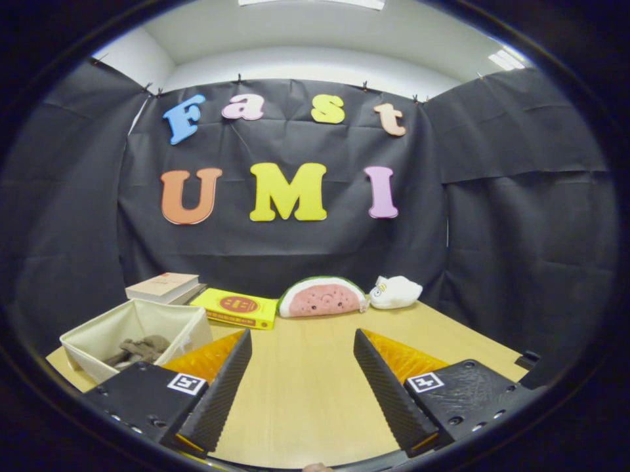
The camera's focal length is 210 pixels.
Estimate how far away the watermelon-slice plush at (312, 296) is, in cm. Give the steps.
Physical span ≈ 27.7 cm
Edges: (281, 299), (364, 293)
Span in the image = sqrt((364 - 281)^2 + (299 - 293)^2) = 83 px
Depth = focal length * physical span / span in the image = 210 * 27.7 / 83 = 70.1 cm
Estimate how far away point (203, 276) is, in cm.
91.8
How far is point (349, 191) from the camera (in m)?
1.016
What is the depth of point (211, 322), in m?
0.565
